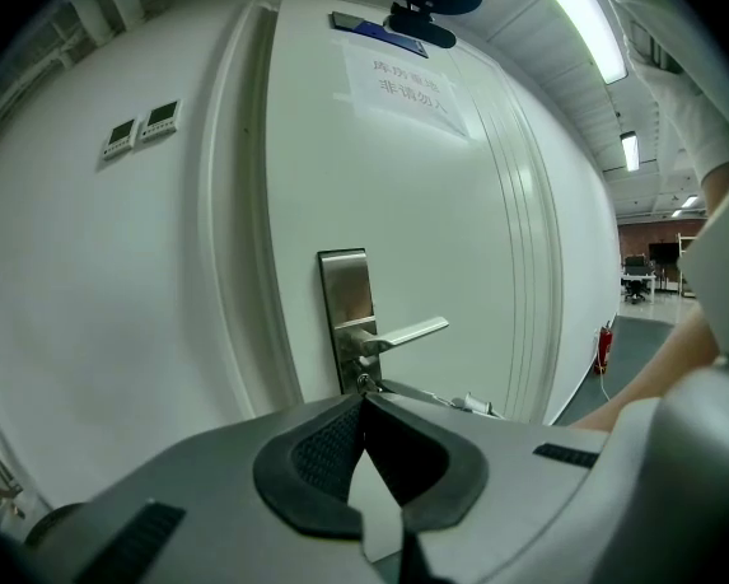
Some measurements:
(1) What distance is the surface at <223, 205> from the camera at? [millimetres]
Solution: 249 millimetres
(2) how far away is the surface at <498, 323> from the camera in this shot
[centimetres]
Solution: 42.4 centimetres
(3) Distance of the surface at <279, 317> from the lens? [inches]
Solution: 9.6 inches
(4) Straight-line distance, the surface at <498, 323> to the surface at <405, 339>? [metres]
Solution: 0.346 metres
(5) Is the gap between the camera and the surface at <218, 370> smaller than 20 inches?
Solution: yes
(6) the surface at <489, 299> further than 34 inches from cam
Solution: no
